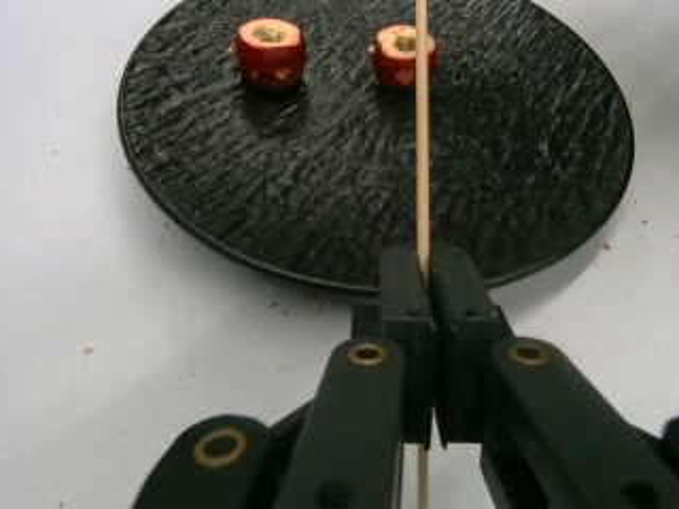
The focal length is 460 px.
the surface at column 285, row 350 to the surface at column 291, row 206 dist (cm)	5.0
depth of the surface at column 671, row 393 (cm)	14.1
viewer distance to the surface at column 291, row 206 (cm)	16.3
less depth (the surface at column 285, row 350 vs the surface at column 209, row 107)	surface at column 285, row 350
